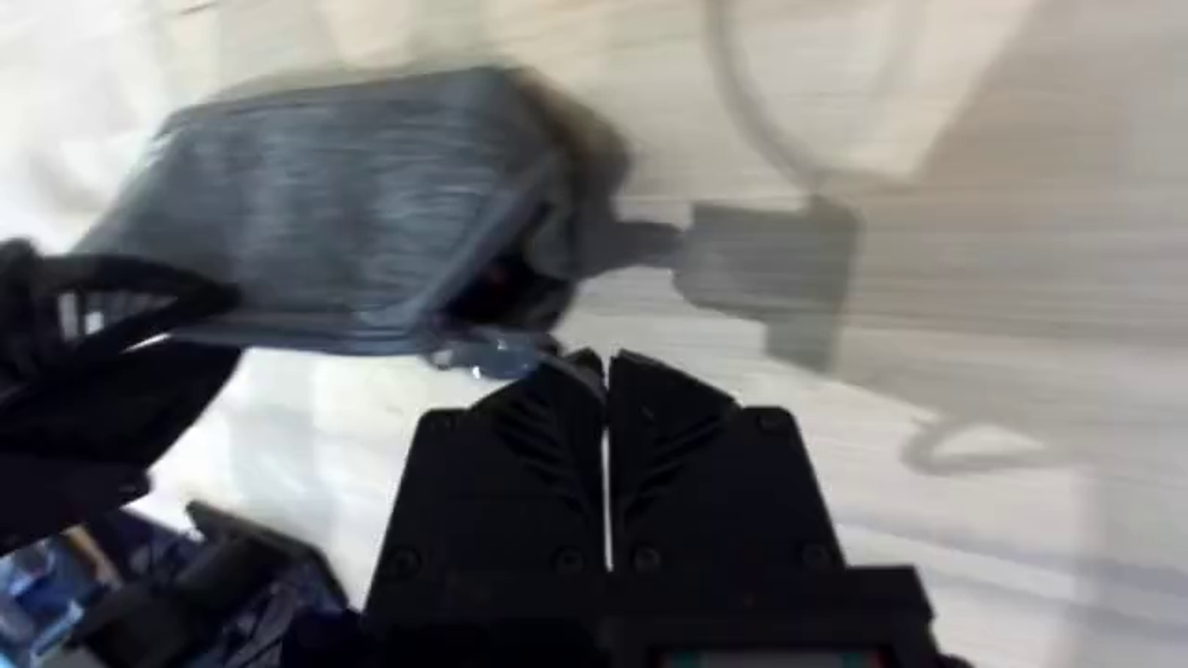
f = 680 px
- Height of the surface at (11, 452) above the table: 15.0 cm
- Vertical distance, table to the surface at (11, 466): 15.3 cm
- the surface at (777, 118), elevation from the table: 0.0 cm
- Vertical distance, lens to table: 19.1 cm
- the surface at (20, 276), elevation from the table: 12.6 cm
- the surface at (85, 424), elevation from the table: 13.2 cm
